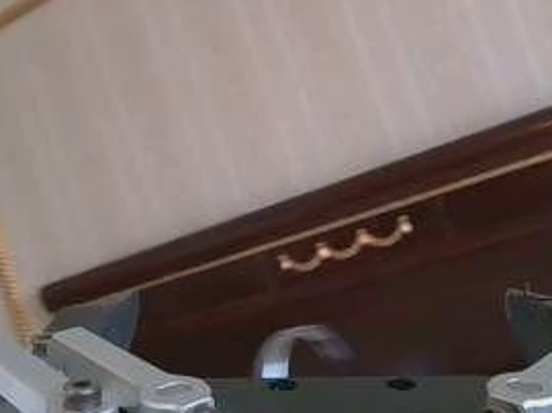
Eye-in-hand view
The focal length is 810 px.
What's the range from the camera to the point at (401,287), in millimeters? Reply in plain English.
From where the picture was taken, the point at (401,287) is about 1874 millimeters away.
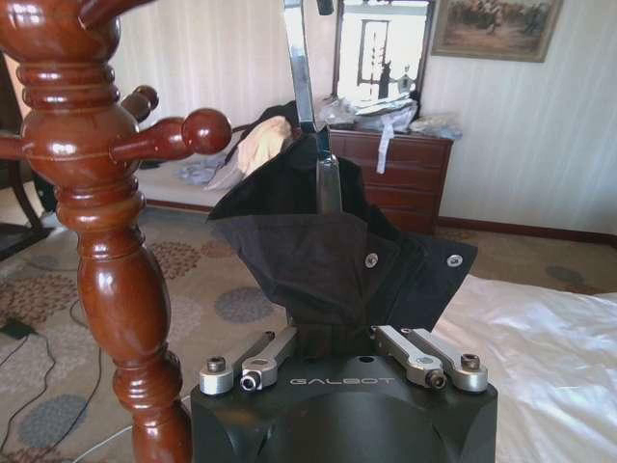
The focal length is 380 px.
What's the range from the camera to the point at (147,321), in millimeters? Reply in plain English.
From where the picture was taken, the point at (147,321) is about 379 millimeters away.
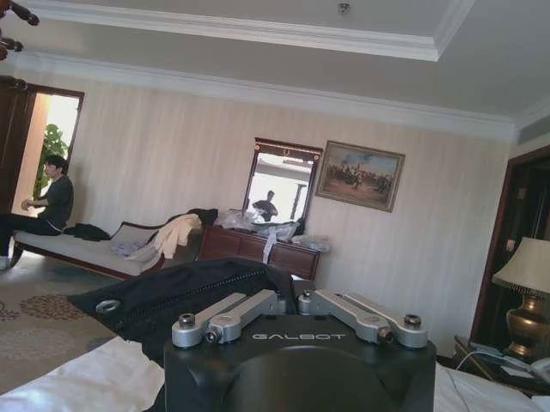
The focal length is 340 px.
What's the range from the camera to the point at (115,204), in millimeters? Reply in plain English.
From where the picture was taken, the point at (115,204) is about 4134 millimeters away.
